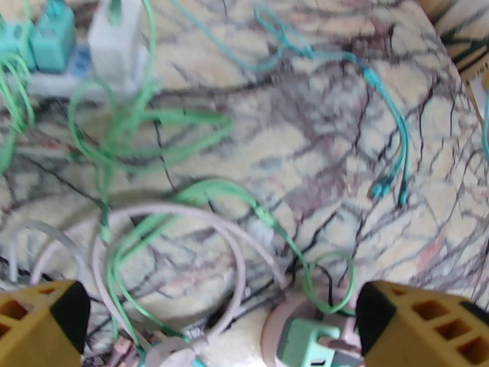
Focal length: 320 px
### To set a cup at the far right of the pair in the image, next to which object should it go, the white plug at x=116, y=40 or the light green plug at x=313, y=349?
the light green plug

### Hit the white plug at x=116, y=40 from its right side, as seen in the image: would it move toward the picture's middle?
no

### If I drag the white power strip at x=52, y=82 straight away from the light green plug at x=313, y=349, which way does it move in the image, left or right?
left

